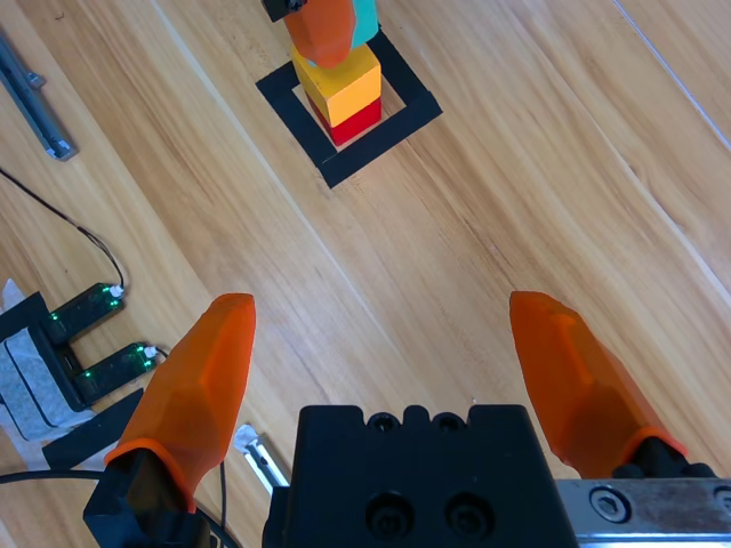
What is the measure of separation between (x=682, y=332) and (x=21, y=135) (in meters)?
0.52

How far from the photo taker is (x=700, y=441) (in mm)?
315

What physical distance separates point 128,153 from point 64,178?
0.177 ft

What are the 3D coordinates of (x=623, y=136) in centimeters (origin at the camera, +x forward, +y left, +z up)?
(32.8, -19.1, 10.9)

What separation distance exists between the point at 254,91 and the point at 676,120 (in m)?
0.32

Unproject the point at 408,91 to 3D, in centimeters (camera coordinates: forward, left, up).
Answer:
(33.7, -3.3, 14.5)

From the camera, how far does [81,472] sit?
0.32 metres

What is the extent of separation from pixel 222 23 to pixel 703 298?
1.364 feet

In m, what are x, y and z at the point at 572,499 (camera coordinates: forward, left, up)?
(0.073, -0.034, -0.036)

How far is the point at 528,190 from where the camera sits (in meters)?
0.33

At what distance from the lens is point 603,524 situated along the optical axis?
7.0 centimetres

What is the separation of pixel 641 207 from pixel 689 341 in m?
0.10

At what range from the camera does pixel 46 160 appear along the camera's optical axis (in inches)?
13.58

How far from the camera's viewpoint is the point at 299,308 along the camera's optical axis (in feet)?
1.09

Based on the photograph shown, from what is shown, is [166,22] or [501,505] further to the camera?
[166,22]

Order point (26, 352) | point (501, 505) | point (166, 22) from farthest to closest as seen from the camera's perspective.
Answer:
point (166, 22) > point (26, 352) > point (501, 505)

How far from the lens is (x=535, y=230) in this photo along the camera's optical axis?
32.8 centimetres

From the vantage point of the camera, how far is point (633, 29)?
0.33 m

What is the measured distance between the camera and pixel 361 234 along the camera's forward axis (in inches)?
13.10

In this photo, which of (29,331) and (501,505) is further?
(29,331)

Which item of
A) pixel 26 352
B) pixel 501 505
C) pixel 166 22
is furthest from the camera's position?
pixel 166 22

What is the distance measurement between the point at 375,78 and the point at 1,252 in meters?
0.31
